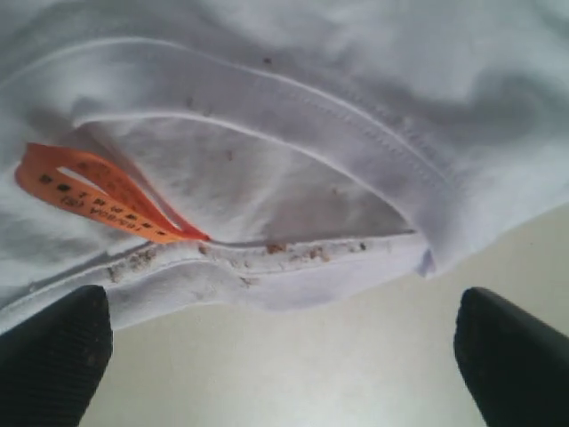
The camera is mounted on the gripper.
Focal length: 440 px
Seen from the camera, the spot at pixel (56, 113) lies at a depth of 11.5 centimeters.
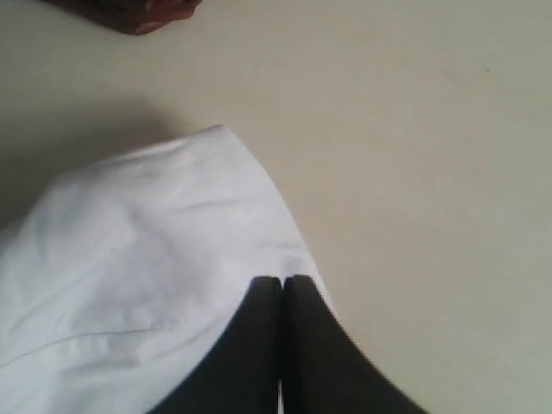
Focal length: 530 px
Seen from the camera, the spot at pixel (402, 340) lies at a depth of 20.9 centimeters.
